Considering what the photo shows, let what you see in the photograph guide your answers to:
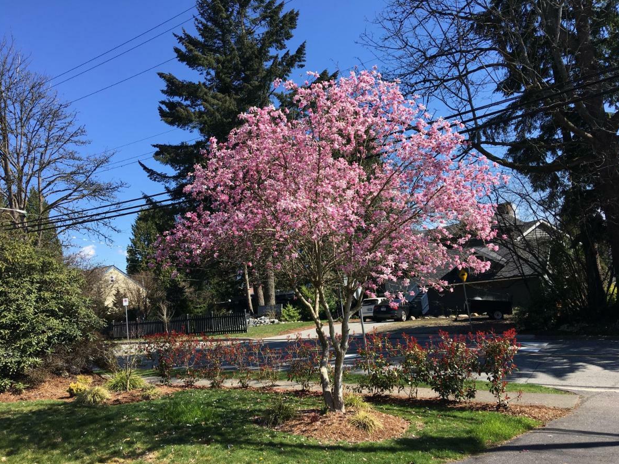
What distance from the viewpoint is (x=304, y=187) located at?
6.13m

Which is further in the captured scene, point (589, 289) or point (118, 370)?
point (589, 289)

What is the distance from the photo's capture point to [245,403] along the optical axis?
7.84 m

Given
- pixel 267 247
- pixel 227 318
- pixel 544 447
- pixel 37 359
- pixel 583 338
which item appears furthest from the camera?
pixel 227 318

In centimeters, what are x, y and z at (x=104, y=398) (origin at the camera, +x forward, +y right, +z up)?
(884, -411, -335)

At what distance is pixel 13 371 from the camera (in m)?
10.4

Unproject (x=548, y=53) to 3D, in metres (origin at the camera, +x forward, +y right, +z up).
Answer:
(15.83, 8.58, 6.40)

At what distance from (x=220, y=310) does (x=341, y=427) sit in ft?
107

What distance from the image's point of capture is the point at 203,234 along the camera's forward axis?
6.70 meters

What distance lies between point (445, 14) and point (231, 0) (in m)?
20.6

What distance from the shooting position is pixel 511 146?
52.0ft

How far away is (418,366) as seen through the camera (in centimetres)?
769

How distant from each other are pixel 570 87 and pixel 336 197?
36.1 feet

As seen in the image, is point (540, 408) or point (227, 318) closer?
point (540, 408)

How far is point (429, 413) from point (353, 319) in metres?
23.7

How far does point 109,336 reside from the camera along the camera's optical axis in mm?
15101

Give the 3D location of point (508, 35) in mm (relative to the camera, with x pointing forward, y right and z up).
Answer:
(12424, 5616, 5551)

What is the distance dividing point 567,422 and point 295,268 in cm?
460

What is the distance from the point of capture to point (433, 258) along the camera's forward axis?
663cm

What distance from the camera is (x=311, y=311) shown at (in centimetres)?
700

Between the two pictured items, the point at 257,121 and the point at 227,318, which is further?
the point at 227,318

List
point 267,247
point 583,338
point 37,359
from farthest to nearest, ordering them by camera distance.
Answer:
1. point 583,338
2. point 37,359
3. point 267,247

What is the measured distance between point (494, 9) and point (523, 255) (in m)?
12.5
